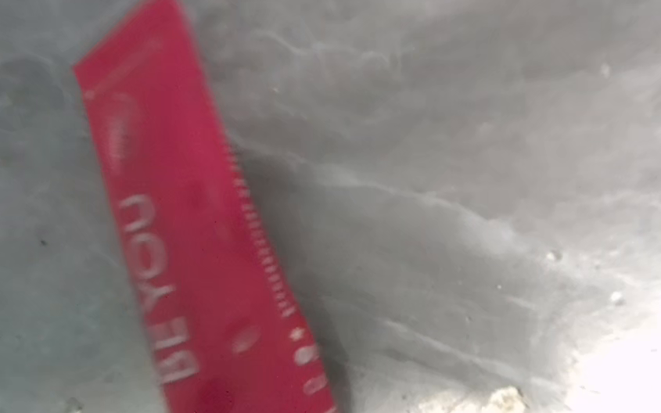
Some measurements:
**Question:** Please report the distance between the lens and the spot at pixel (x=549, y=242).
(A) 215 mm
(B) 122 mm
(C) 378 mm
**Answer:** (B)

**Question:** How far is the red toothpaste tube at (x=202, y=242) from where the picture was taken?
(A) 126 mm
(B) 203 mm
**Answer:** (A)

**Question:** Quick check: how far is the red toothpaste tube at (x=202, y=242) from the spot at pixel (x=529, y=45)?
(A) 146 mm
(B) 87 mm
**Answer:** (B)

